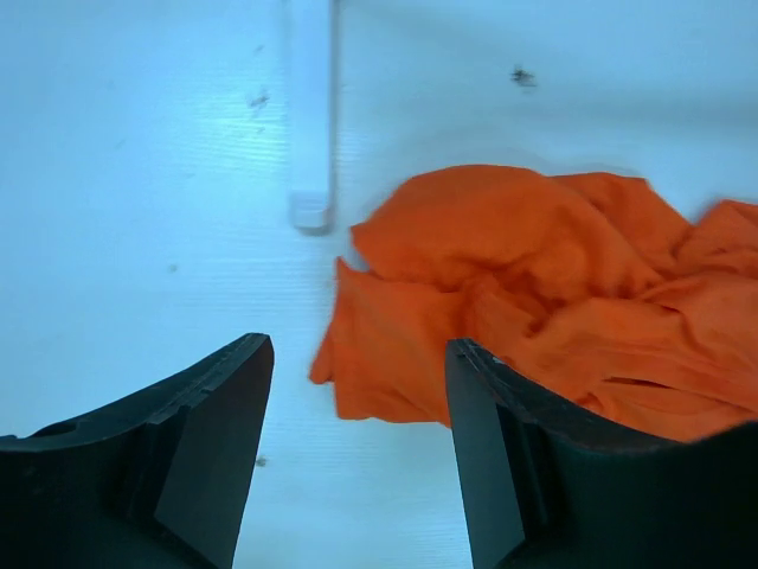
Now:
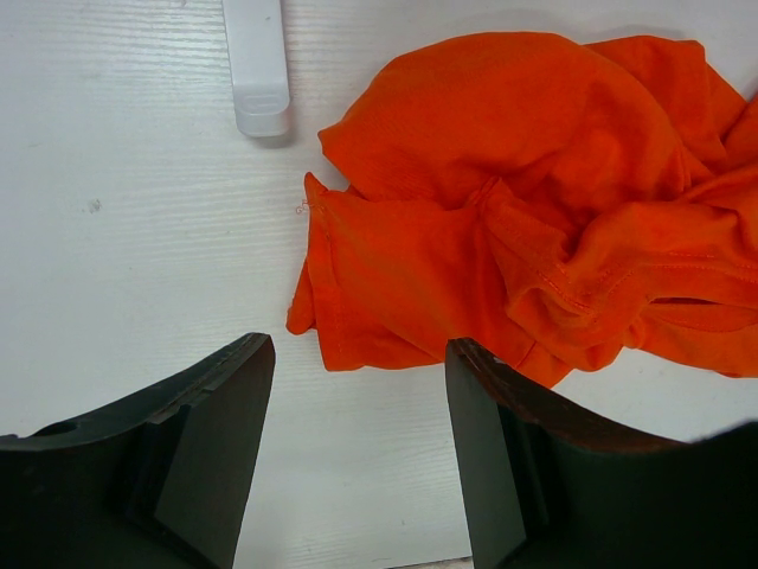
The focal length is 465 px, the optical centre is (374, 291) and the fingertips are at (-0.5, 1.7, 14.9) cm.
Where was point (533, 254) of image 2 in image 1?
[507, 330]
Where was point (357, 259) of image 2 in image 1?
[370, 325]
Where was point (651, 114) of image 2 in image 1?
[607, 231]
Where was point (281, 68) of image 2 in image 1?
[327, 178]
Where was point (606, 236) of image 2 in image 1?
[570, 322]
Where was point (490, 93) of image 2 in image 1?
[479, 208]
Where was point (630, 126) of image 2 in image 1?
[591, 239]
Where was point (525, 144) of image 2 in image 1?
[506, 247]
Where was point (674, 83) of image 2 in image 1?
[627, 209]
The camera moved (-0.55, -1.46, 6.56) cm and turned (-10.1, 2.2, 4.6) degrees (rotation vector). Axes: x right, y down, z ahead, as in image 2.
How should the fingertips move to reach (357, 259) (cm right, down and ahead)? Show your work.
Same point in image 1: (370, 325)
Lens distortion: small
With the camera's turn undone = (370, 325) rotated by (10.1, -2.2, -4.6) degrees = (352, 244)
Disparity in y = 244 - 259 = -15 px
Pixels from centre = 244 - 291 = -47 px
Depth = (focal length * move down - pixels from centre * move ahead) / disparity = (465 * (-1.46) - (-47) * 6.56) / (-15) = (-678.9 - (-308.32)) / (-15) = -370.58 / (-15) = 24.7 cm
Right of the camera = (x - centre x) * depth / focal length = (357 - 374) * 24.7 / 465 = -0.9 cm
Down from the camera = (y - centre y) * depth / focal length = (259 - 291) * 24.7 / 465 = -1.7 cm
Offset = (right, down, depth) - fingertips = (-0.9, -1.7, 24.7) - (-0.5, 1.7, 14.9) = (-0.4, -3.4, 9.8) cm
Would closing now pinch that exact spot? no
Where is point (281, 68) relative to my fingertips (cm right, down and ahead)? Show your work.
Same point in image 1: (327, 178)
Lens distortion: small, but the shift is too small to rely on once the turn is undone
Depth by eye ~ 23.7 cm
Right of the camera = (x - centre x) * depth / focal length = (281 - 374) * 23.7 / 465 = -4.7 cm
Down from the camera = (y - centre y) * depth / focal length = (68 - 291) * 23.7 / 465 = -11.4 cm
Offset = (right, down, depth) - fingertips = (-4.7, -11.4, 23.7) - (-0.5, 1.7, 14.9) = (-4.2, -13.1, 8.8) cm
Would closing now pinch that exact spot? no
